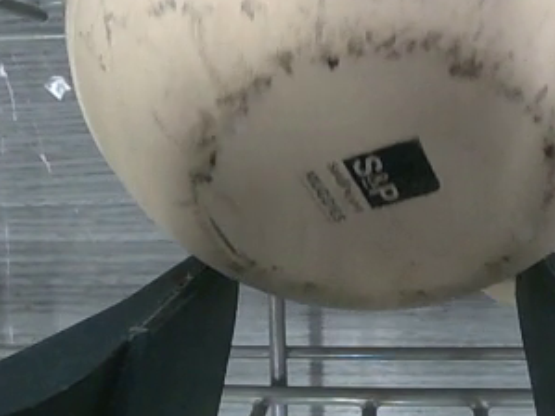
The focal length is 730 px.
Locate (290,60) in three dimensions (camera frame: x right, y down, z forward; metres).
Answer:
(0.002, -0.017, 0.082)

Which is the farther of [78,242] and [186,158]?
[78,242]

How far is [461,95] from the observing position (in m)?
0.083

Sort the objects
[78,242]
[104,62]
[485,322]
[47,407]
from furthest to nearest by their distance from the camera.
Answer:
[78,242] → [485,322] → [104,62] → [47,407]

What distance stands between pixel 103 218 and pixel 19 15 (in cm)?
6.9

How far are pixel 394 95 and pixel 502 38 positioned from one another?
0.014 meters

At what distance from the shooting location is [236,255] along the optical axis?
0.105m

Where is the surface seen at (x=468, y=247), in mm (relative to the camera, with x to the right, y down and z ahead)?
(27, 6, 100)

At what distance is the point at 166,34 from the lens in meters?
0.087

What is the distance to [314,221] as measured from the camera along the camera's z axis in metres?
0.098

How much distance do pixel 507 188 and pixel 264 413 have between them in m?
0.158

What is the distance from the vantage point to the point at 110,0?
0.091m

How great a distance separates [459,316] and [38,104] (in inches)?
5.90

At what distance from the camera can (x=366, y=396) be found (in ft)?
0.749

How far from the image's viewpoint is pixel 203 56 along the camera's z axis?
8.6cm

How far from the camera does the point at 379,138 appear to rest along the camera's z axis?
0.088 meters

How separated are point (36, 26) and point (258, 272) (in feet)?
0.552

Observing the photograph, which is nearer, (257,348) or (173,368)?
(173,368)

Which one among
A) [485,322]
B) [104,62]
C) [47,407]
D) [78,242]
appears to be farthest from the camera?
[78,242]

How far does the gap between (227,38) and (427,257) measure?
41 mm

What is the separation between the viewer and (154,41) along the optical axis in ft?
0.289

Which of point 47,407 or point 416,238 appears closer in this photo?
point 47,407

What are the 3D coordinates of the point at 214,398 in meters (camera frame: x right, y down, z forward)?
(-0.011, 0.034, 0.137)
